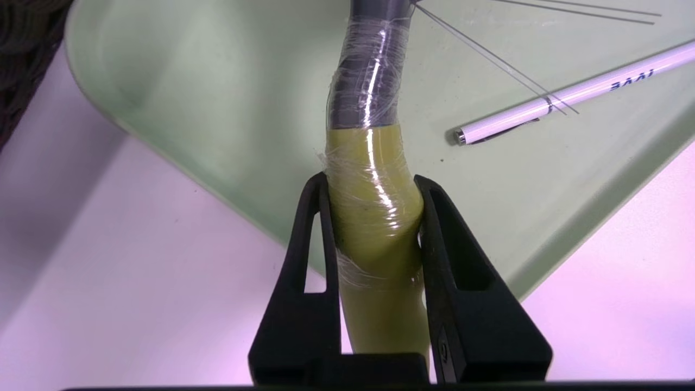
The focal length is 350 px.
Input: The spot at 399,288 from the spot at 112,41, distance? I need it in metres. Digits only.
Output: 0.179
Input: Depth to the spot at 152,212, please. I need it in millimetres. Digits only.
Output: 196
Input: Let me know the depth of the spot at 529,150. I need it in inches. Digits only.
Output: 7.2
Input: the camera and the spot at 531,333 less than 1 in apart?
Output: no
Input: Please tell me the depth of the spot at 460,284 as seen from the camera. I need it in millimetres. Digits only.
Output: 89
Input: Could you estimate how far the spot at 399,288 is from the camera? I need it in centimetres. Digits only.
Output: 11.3
